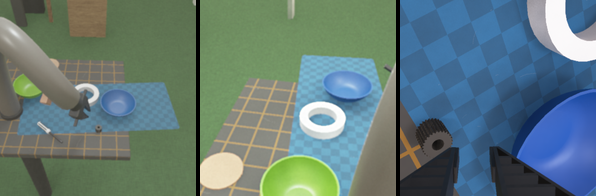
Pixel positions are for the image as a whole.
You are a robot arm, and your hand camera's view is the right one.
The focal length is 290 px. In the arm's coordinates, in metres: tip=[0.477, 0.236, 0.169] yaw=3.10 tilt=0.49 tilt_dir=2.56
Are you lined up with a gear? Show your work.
Gear: pixel (432, 134)
Spot straight below the gripper: (428, 89)
Offset right in the image ≈ -0.005 m
Offset up in the image ≈ -0.028 m
Image right, in the arm's axes = (cos(yaw), sin(yaw)) = (cos(3.10), sin(3.10)) = (-0.999, 0.042)
Image up, in the arm's axes = (-sin(yaw), cos(yaw)) = (-0.042, -0.999)
Move = offset right × image right + offset up × image up = -0.005 × (-0.999, 0.042) + (-0.028) × (-0.042, -0.999) = (0.006, 0.028) m
New position = tip + move = (0.477, 0.236) + (0.006, 0.028) = (0.483, 0.264) m
Distance to move = √(0.006² + 0.028²) = 0.029 m
Lined up (within 0.02 m)? 0.029 ≥ 0.02, so no
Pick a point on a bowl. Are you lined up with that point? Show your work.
Bowl: pixel (575, 138)
Spot straight below the gripper: (428, 89)
Offset right in the image ≈ 0.160 m
Offset up in the image ≈ -0.098 m
Image right, in the arm's axes = (cos(yaw), sin(yaw)) = (cos(3.10), sin(3.10)) = (-0.999, 0.042)
Image up, in the arm's axes = (-sin(yaw), cos(yaw)) = (-0.042, -0.999)
Move = offset right × image right + offset up × image up = 0.160 × (-0.999, 0.042) + (-0.098) × (-0.042, -0.999) = (-0.156, 0.105) m
New position = tip + move = (0.477, 0.236) + (-0.156, 0.105) = (0.321, 0.341) m
Distance to move = √((-0.156)² + 0.105²) = 0.188 m
Lined up (within 0.02 m)? 0.188 ≥ 0.02, so no
